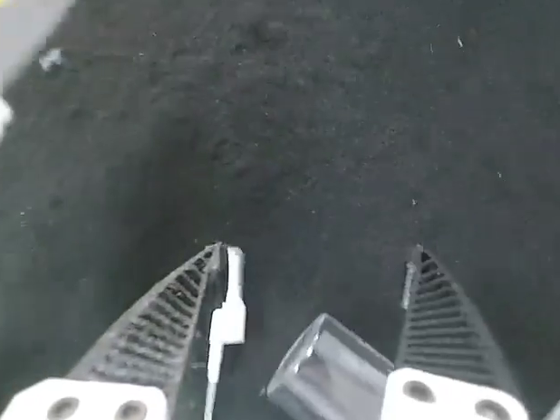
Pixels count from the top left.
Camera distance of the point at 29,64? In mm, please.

227 millimeters

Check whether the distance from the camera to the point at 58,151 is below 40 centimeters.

Yes

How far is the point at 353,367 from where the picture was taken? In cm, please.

18 centimeters

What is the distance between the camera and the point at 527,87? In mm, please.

214 millimeters

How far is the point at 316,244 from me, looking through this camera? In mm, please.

204 millimeters

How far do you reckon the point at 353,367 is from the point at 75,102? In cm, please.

20 centimeters

